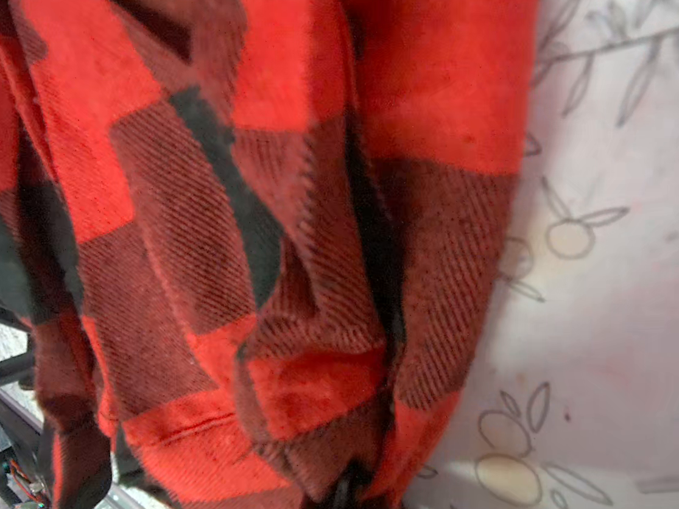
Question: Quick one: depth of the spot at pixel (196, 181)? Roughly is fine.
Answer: 3 inches

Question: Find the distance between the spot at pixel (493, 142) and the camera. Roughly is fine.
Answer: 2 inches

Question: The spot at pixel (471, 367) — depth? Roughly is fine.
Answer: 3 inches

